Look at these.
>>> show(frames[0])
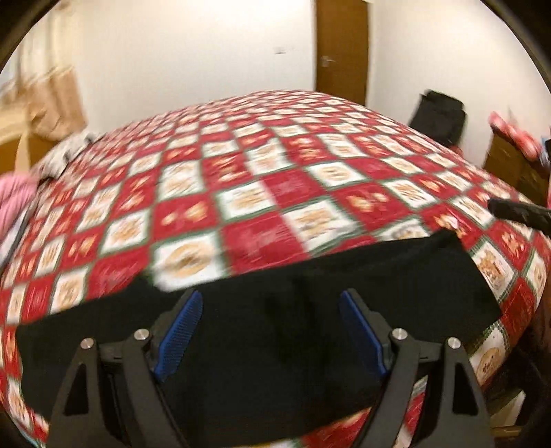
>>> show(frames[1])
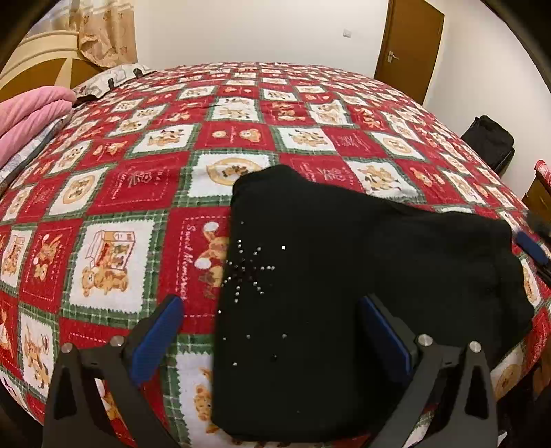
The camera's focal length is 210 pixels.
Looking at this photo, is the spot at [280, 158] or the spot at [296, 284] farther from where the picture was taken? The spot at [280, 158]
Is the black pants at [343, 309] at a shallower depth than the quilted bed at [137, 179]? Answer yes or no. Yes
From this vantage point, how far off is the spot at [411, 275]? 112 millimetres
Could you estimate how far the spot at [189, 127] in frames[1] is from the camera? 256 millimetres
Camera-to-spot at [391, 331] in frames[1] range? 73 millimetres
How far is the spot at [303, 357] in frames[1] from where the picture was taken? 88 millimetres
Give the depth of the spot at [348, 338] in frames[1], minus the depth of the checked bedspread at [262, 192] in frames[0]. -232 millimetres
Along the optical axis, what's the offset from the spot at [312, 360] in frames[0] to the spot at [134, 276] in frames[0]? 55 millimetres
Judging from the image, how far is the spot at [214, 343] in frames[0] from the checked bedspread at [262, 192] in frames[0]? 234 millimetres
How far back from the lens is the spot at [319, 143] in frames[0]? 456 millimetres
